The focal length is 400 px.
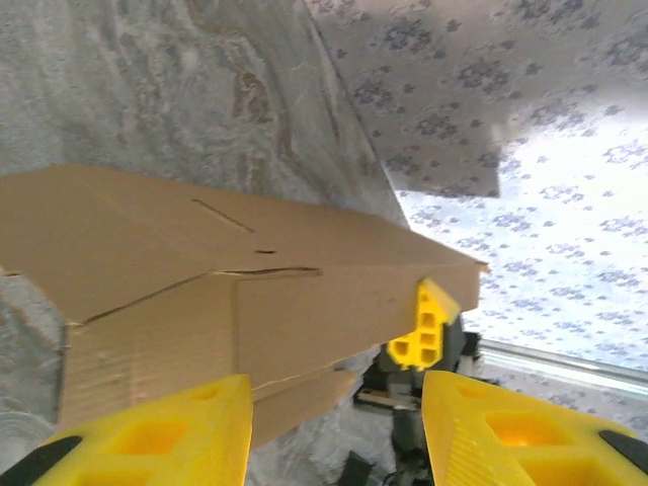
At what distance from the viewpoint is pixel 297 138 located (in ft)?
1.396

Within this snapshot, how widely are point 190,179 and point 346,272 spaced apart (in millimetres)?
178

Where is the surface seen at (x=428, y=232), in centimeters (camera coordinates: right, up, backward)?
(16.6, 1.9, -66.1)

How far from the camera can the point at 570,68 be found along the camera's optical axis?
14.30 inches

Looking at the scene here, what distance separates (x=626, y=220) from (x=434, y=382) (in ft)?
1.709

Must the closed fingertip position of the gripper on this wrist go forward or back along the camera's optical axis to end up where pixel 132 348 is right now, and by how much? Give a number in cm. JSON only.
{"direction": "forward", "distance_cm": 3.1}

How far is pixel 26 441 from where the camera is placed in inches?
9.65

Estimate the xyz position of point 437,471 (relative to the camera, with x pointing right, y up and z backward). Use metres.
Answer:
(0.023, -0.047, -0.081)

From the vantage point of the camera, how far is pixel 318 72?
0.445m

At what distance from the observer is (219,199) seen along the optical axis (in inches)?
11.27

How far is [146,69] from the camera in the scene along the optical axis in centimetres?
28.7

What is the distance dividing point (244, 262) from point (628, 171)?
0.447m

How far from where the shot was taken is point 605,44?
0.337 meters

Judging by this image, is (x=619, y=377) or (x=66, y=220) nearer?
(x=66, y=220)

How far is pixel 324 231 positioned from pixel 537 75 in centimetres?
26.9

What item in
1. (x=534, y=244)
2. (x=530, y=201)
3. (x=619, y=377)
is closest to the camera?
(x=530, y=201)

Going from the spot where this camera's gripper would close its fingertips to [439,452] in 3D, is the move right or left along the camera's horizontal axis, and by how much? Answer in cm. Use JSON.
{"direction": "right", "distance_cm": 2.1}

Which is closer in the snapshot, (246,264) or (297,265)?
(246,264)

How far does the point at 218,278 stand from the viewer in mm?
149

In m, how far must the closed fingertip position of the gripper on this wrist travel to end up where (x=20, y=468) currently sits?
0.058

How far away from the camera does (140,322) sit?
0.126m

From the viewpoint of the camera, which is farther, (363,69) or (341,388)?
(341,388)

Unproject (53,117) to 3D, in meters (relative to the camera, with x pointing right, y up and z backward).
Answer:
(-0.171, 0.078, -0.243)

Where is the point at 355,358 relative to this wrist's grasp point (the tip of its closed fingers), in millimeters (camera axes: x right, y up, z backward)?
(37, -127, -466)

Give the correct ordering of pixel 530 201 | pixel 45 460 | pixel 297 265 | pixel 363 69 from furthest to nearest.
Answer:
pixel 530 201 → pixel 363 69 → pixel 297 265 → pixel 45 460

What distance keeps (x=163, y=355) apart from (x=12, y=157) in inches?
7.23

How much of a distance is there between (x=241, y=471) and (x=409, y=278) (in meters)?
0.210
